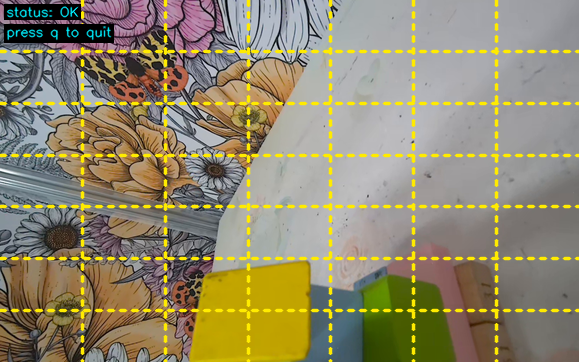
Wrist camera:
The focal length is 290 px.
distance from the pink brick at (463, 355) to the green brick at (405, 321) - 1.2 inches
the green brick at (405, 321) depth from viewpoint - 3.6 inches
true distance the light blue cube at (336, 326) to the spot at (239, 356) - 1.4 inches
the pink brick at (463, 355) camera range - 3.8 inches
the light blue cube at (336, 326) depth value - 3.8 inches
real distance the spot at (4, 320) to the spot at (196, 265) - 13.0 inches
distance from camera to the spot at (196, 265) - 29.7 inches
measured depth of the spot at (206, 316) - 3.7 inches
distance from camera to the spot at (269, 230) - 16.4 inches
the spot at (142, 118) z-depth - 22.7 inches
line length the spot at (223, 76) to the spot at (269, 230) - 9.7 inches
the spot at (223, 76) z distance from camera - 19.8 inches
